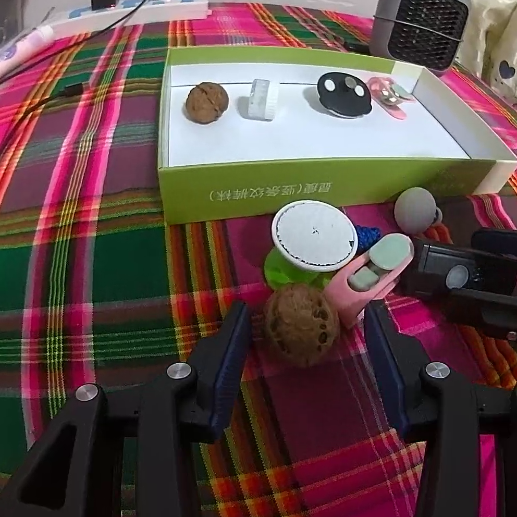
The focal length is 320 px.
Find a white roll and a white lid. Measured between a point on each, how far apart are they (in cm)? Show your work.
White roll: at (261, 98), depth ≈ 19.6 cm
White lid: at (314, 235), depth ≈ 12.2 cm
Offset across the image ≈ 9.3 cm
Depth offset = 19.6 - 12.2 = 7.4 cm
Total distance = √(offset across the image² + depth offset²) = √(9.3² + 7.4²) = 11.9 cm
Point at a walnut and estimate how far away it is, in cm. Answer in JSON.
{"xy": [207, 102], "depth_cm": 18.6}
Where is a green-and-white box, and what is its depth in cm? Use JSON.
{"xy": [255, 191], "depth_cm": 14.4}
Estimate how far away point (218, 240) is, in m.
0.147
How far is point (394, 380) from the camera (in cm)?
7.5
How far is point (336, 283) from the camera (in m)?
0.127
